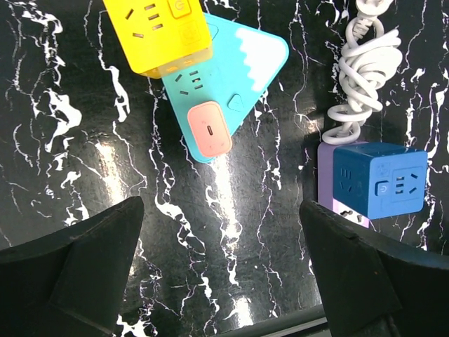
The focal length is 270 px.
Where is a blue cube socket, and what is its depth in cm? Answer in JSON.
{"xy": [379, 177], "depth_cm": 23.9}
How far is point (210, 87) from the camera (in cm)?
24.7
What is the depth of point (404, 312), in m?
0.065
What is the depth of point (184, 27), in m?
0.180
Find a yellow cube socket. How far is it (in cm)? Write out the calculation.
Pixel: (164, 35)
Endpoints: (120, 42), (203, 14)
Apparent size = sqrt((203 - 120)^2 + (42 - 14)^2) = 88 px
Real size ≈ 5.9 cm
Distance from the camera = focal length * real size / apparent size = 270 * 5.9 / 88 = 18.1 cm
